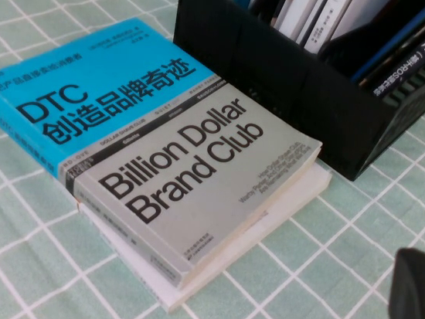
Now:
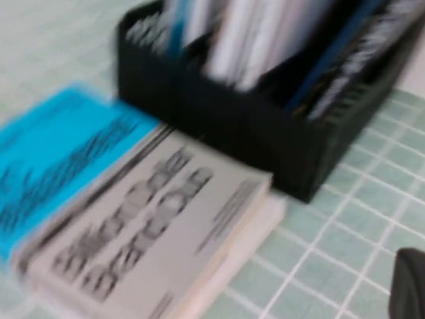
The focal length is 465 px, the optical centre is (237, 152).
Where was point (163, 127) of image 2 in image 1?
[218, 77]
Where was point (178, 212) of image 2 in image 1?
[226, 160]
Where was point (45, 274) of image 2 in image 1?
[91, 192]
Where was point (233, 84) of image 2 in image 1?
[303, 42]
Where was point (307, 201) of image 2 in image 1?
[353, 178]
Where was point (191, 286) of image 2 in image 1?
[230, 233]
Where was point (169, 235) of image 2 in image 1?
[215, 180]
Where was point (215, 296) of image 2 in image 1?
[249, 250]
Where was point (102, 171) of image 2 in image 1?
[156, 106]
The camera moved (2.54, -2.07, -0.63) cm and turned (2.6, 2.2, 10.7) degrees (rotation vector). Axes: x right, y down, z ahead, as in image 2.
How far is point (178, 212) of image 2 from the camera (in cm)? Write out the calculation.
In image 1: (226, 160)
Lens distortion: small
Without the rotation = (226, 160) rotated by (-2.6, -2.2, -10.7) degrees = (212, 185)
Shift in x = 212 - 178 = 34 px
Pixels from centre = 212 - 237 = -25 px
Depth = (focal length · move right - pixels from centre · move ahead) / shift = (465 · 2.54 - (-25) · (-0.63)) / 34 = (1181.1 - 15.75) / 34 = 1165.35 / 34 = 34.3 cm
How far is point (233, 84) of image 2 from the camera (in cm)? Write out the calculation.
In image 1: (303, 42)
Lens distortion: small
Without the rotation = (303, 42) rotated by (-2.6, -2.2, -10.7) degrees = (265, 56)
Shift in x = 265 - 233 = 32 px
Pixels from centre = 265 - 237 = 28 px
Depth = (focal length · move right - pixels from centre · move ahead) / shift = (465 · 2.54 - 28 · (-0.63)) / 32 = (1181.1 - (-17.64)) / 32 = 1198.74 / 32 = 37.5 cm
